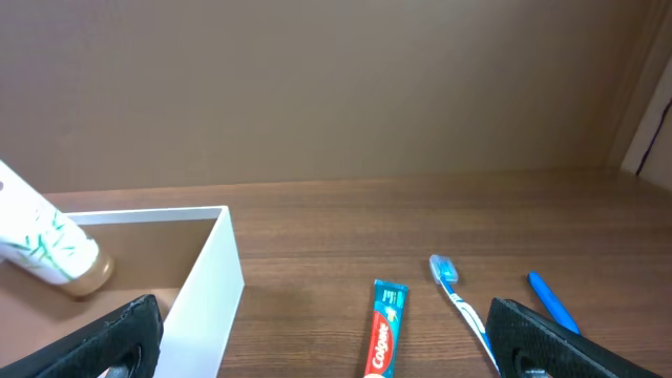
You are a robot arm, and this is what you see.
Operator: Is the toothbrush at (444,272) leftward or rightward of the gripper?
1: left
2: right
Robot: 2
Operator: How far across, left or right, is the toothpaste tube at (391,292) from the jaws?
1: 5.8 cm left
2: 5.8 cm right
Robot: 2
Operator: I'd like the distance from the camera to the toothbrush at (444,272).
1: 17.4 cm
2: 37.2 cm
3: 8.2 cm
Robot: 2
Operator: How much more must the gripper move forward for its fingers to be level with the toothpaste tube?
1: 5.4 cm
2: 20.1 cm
3: 10.4 cm
Robot: 2
